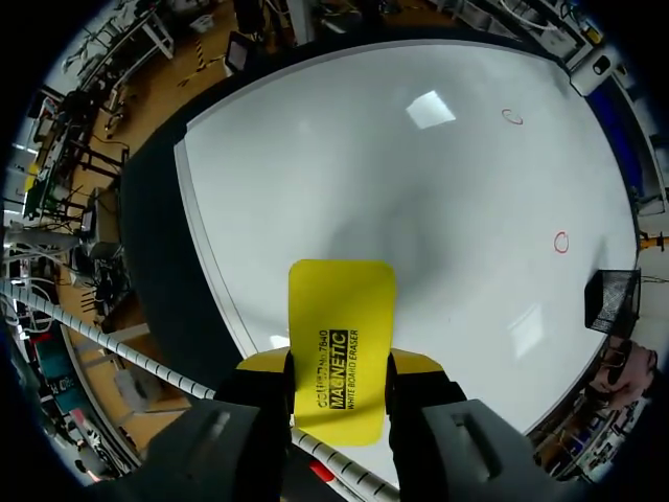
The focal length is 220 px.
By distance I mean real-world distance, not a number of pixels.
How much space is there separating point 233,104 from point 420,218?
8.94 inches

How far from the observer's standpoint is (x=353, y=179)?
0.171 meters

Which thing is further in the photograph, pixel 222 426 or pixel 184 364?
pixel 184 364

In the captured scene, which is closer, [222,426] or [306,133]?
[222,426]

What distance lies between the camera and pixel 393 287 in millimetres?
92

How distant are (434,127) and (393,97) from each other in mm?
50

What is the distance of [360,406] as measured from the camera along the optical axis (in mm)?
87

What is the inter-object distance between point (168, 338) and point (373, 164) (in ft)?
0.894

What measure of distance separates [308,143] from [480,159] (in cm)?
16.3

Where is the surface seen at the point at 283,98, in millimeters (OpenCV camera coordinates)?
(-57, -159, 176)

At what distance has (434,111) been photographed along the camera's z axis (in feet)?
0.558

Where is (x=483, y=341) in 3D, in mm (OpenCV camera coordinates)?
(134, 79, 163)

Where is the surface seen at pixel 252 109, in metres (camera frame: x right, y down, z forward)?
(-0.090, -0.151, 0.177)

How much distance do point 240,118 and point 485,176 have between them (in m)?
0.248

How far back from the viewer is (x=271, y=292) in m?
0.170

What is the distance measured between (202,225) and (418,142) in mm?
211

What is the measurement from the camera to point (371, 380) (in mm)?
89

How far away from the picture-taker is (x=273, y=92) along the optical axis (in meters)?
0.177

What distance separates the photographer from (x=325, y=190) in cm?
17.1

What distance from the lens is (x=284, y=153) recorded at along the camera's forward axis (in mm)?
173

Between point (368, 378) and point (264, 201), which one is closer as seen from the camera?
point (368, 378)

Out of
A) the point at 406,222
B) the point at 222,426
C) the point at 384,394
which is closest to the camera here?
the point at 222,426

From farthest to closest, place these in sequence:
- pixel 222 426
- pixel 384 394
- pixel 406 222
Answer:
1. pixel 406 222
2. pixel 384 394
3. pixel 222 426
